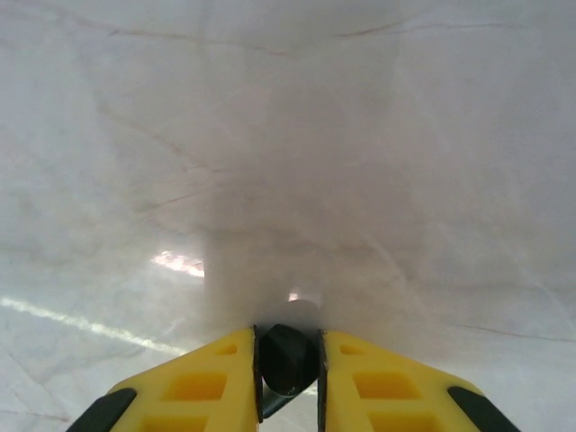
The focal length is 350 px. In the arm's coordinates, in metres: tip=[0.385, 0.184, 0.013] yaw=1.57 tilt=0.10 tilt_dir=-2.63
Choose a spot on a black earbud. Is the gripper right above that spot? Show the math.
Black earbud: at (286, 358)
Where the gripper would land: (289, 350)
Gap right in the picture ~ -0.001 m
Gap up in the picture ~ 0.003 m
Picture right, in the arm's axes = (cos(yaw), sin(yaw)) = (cos(1.57), sin(1.57)) = (0.001, 1.000)
Picture up, in the arm's axes = (-sin(yaw), cos(yaw)) = (-1.000, 0.001)
Move = gap right * picture right + gap up * picture up = -0.001 * (0.001, 1.000) + 0.003 * (-1.000, 0.001) = (-0.003, -0.001) m
Target = tip + move = (0.385, 0.184) + (-0.003, -0.001) = (0.382, 0.183) m
Length of the move = sqrt((-0.003)**2 + (-0.001)**2) = 0.003 m
Lined up (within 0.02 m)? 0.003 < 0.02, so yes
